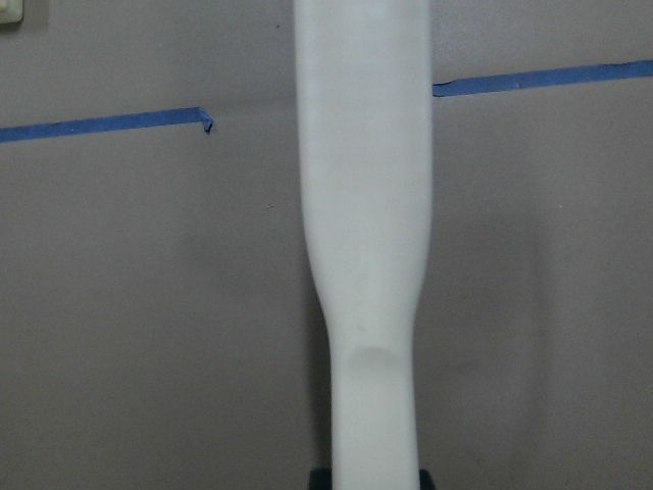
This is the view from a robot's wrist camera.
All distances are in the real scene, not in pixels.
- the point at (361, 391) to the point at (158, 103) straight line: 25.5 centimetres
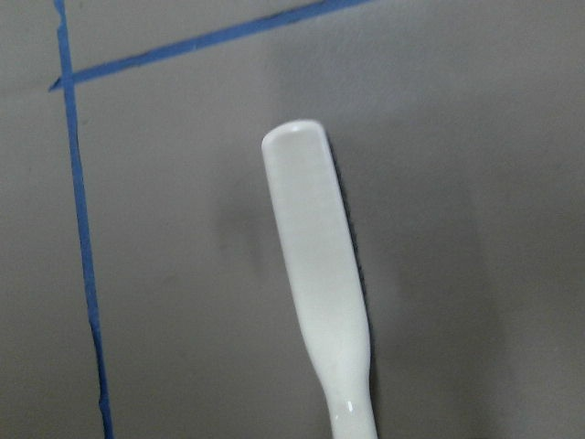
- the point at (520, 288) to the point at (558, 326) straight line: 3.2 centimetres
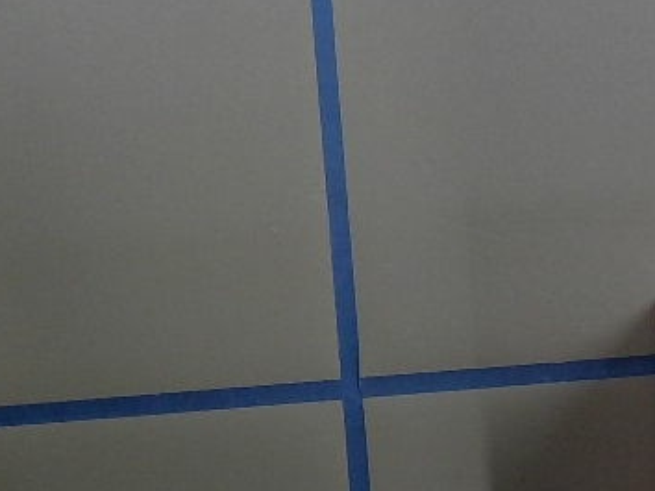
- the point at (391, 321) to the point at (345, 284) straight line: 2.9 centimetres
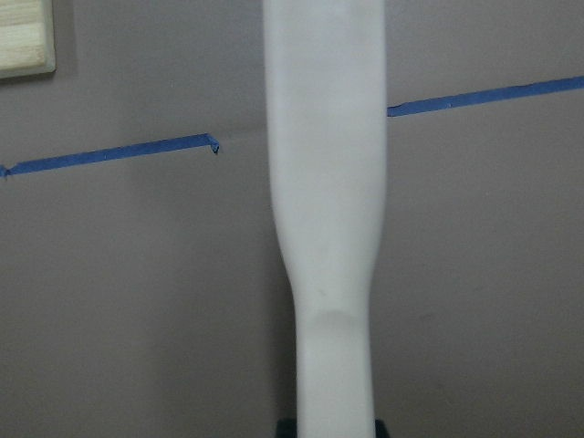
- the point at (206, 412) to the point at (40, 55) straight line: 33.0 centimetres
